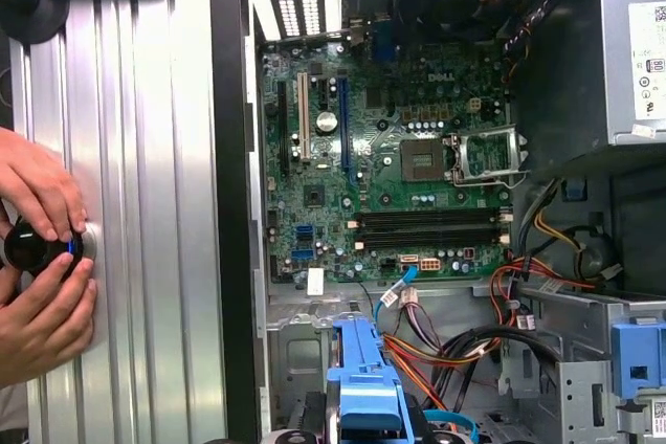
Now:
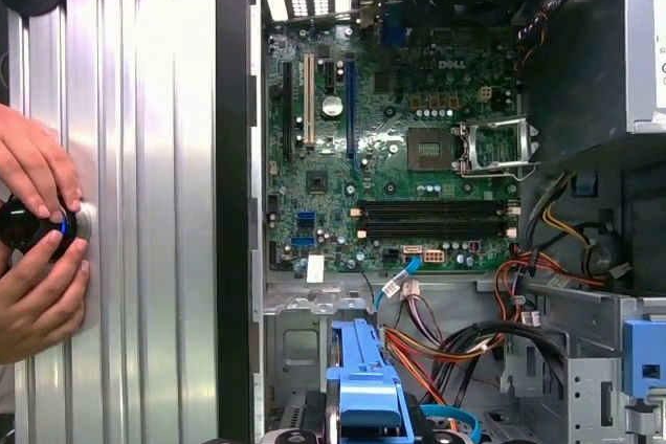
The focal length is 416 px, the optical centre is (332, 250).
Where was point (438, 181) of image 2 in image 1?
[432, 191]
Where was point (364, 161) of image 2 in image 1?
[360, 174]
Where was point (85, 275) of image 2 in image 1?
[92, 293]
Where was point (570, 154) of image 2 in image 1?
[557, 163]
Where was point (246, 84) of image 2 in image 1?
[243, 112]
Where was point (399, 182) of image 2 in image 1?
[394, 193]
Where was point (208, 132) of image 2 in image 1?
[207, 150]
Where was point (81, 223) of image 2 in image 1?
[86, 243]
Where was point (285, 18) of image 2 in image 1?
[278, 38]
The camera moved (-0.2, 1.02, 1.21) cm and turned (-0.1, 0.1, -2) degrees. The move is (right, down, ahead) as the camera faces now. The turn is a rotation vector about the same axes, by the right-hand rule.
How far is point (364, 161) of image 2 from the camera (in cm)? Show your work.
In image 1: (360, 174)
Lens distortion: small
Corrected for the turn = (360, 174) rotated by (0.1, -0.1, 2) degrees = (362, 174)
Disparity in y = 174 - 161 = 13 px
Pixels from centre = 174 - 250 = -76 px
Depth = (focal length * move down - pixels from centre * move ahead) / disparity = (416 * 1.02 - (-76) * 1.21) / 13 = (424.32 - (-91.96)) / 13 = 516.28 / 13 = 39.7 cm
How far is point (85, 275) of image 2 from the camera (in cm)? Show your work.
In image 1: (92, 293)
Lens distortion: small
Corrected for the turn = (92, 293) rotated by (0.1, -0.1, 2) degrees = (90, 284)
Disparity in y = 284 - 275 = 9 px, too small to triangulate
Estimated depth: about 41.4 cm
